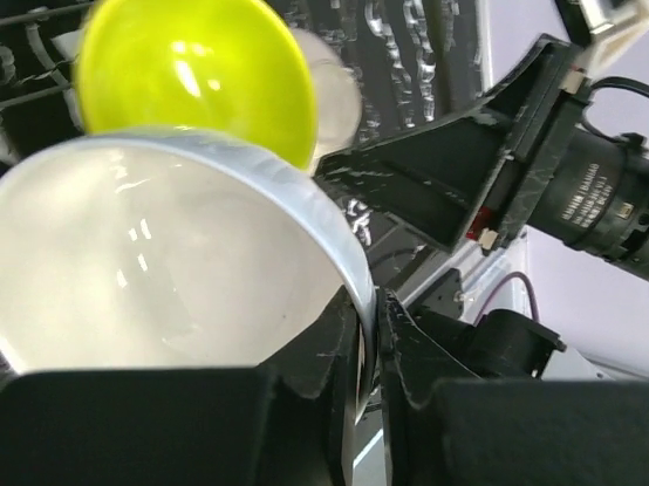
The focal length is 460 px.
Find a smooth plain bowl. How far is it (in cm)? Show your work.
Pixel: (183, 48)
Opposite edges: (82, 40), (309, 79)
Size in pixels = √((309 - 82)² + (79 - 40)²) = 230 px
Actual size ≈ 10.4 cm
Distance = focal length × actual size / size in pixels = 460 × 10.4 / 230 = 20.8 cm
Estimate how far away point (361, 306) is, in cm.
12.0
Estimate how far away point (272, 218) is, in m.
0.142
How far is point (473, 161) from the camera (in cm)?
20.7
